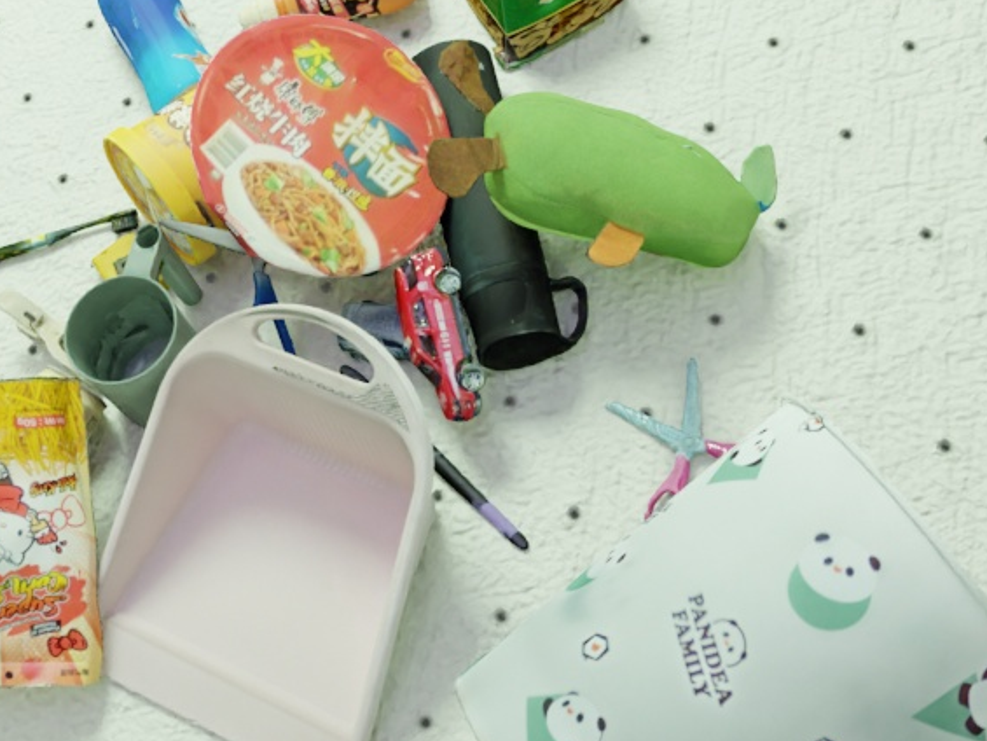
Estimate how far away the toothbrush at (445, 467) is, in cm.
110.0
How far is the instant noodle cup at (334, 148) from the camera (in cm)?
112.7
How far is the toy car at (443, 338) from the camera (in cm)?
109.1
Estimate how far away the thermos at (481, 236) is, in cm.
115.1
